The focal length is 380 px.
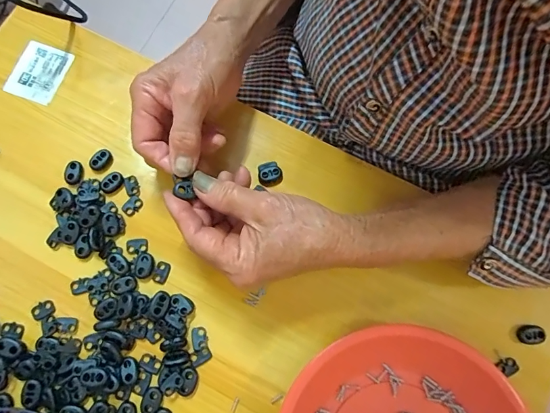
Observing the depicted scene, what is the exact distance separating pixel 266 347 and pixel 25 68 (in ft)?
1.15

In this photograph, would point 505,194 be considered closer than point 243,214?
No

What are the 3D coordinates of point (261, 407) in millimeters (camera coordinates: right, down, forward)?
(-11, 161, 306)

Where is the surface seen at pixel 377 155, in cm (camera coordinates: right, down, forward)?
(9.4, -4.8, 36.7)

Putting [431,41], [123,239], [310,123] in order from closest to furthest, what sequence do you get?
[431,41]
[123,239]
[310,123]

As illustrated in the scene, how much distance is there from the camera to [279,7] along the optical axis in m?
0.35

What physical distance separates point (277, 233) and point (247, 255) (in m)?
0.03

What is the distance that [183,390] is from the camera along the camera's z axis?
299 mm

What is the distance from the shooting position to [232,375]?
0.31 m

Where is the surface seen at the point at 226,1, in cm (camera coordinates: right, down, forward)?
(-4.1, -16.9, 31.2)

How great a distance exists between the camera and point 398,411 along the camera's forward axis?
0.31 m

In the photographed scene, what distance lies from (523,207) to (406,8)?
0.16 metres

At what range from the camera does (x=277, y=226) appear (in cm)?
25.9

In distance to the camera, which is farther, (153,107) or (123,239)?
(123,239)

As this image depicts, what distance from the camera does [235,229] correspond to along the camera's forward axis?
1.009 ft

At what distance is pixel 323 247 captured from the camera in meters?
0.26

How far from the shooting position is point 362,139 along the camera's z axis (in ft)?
1.10

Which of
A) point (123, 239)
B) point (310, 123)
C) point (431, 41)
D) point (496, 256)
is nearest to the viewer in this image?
point (431, 41)

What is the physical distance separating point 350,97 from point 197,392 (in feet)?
0.89

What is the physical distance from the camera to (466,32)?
7.88 inches

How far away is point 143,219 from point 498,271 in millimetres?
288

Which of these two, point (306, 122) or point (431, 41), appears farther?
point (306, 122)

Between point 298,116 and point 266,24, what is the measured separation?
95 millimetres
